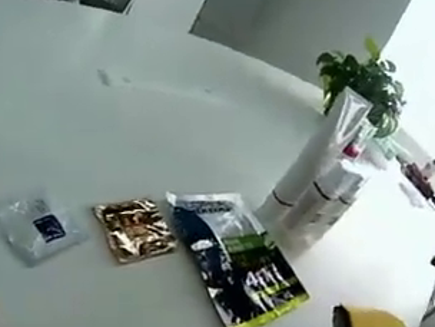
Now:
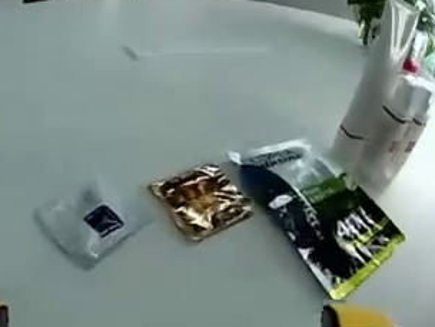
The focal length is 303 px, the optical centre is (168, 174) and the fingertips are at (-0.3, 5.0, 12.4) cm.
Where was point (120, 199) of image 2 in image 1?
[65, 212]
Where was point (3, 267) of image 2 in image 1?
out of view
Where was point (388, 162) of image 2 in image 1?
[309, 230]
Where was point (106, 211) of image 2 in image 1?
[53, 220]
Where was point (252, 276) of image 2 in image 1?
[165, 302]
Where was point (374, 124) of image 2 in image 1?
[303, 194]
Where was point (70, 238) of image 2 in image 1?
[19, 238]
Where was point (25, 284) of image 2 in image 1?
out of view
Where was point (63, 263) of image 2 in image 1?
[9, 258]
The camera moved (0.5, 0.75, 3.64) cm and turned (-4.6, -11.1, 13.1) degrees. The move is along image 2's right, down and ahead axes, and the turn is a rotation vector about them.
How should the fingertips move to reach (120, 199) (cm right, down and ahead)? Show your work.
In image 1: (65, 212)
Lens distortion: too large to triangulate
Depth by eye ≈ 22.7 cm
Right of the camera = (x - centre x) × depth / focal length = (120 - 168) × 22.7 / 303 = -3.6 cm
Down from the camera = (y - centre y) × depth / focal length = (199 - 174) × 22.7 / 303 = 1.9 cm
From the fingertips = (right, down, depth) - fingertips = (-3.6, 1.9, 22.7) - (-0.3, 5.0, 12.4) = (-3.3, -3.1, 10.3) cm
Between the fingers? no
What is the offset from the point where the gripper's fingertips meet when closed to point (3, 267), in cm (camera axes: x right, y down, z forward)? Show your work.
In image 1: out of view, so can't triangulate
Depth by eye ≈ 17.1 cm
Right of the camera ≈ -10.9 cm
Down from the camera ≈ 6.1 cm
From the fingertips = (right, down, depth) - fingertips = (-10.9, 6.1, 17.1) - (-0.3, 5.0, 12.4) = (-10.6, 1.1, 4.7) cm
Between the fingers? no
